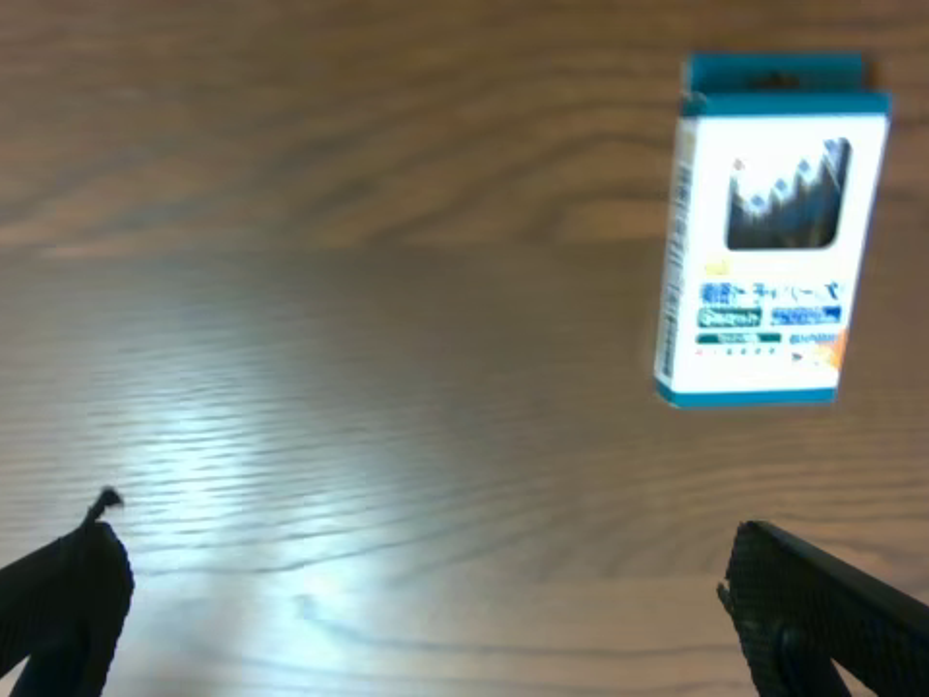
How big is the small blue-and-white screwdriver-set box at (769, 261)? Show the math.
True span ~ 14.8 cm
Endpoints: (757, 403), (789, 54)
Apparent span = sqrt((789 - 757)**2 + (403 - 54)**2) = 350 px
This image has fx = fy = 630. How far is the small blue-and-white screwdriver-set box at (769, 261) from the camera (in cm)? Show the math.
Depth = focal length * true span / apparent span = 630 * 14.8 / 350 = 26.6 cm
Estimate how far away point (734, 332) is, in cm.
26.8
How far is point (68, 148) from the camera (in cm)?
25.8
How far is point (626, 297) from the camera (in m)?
0.28
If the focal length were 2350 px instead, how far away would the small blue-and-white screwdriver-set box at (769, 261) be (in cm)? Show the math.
Depth = focal length * true span / apparent span = 2350 * 14.8 / 350 = 99.4 cm
